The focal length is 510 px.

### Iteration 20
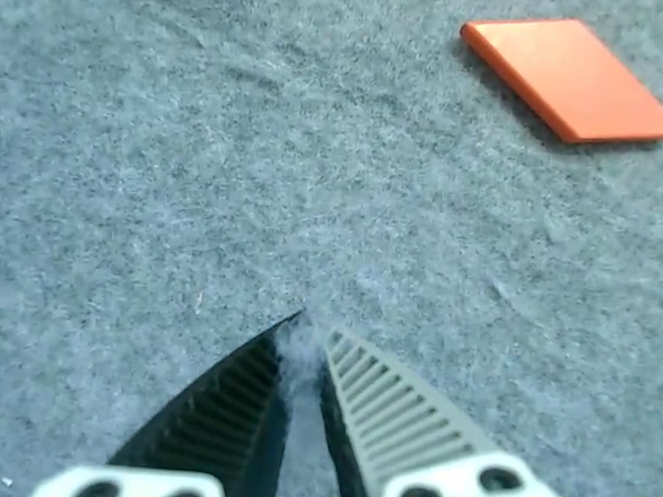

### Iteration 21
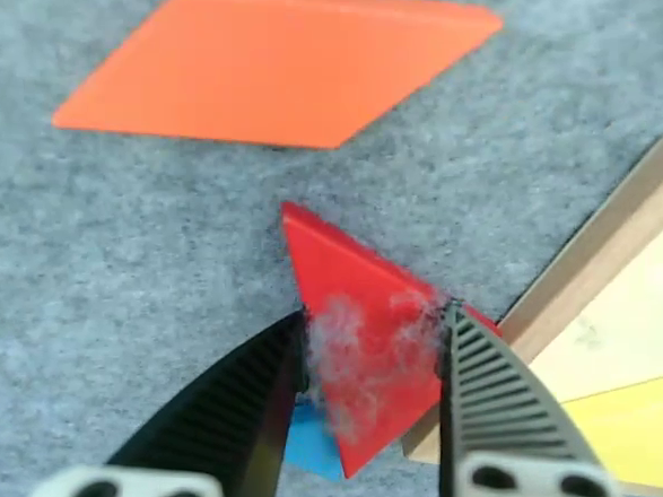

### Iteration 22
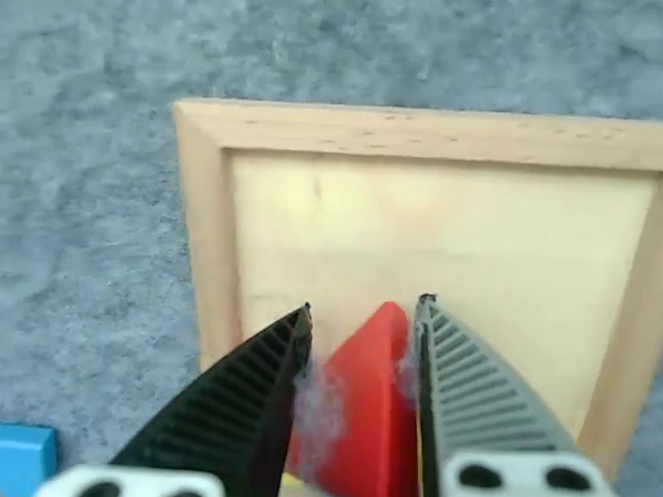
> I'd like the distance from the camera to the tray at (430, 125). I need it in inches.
4 in
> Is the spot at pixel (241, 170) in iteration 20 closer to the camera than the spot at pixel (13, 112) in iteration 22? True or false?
false
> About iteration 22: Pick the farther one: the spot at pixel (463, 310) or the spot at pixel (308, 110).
the spot at pixel (463, 310)
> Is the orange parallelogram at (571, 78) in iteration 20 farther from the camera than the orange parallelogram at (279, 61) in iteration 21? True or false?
true
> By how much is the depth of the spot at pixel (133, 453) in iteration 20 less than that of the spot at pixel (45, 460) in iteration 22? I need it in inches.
3 in
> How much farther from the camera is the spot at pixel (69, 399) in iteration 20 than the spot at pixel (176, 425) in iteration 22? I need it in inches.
3 in
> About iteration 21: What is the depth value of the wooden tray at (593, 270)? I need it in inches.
5 in
